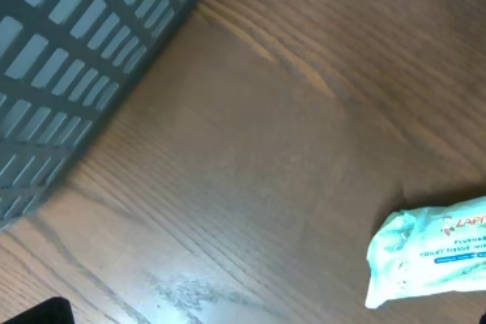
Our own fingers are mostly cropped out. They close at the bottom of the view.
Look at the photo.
would 30 centimetres of forward travel leave the gripper short of the packet
Answer yes or no. no
what's the side-to-side gap from the fingers to the packet
In cm, please. Roughly is fine. Say it as you would aloud. fourteen centimetres right
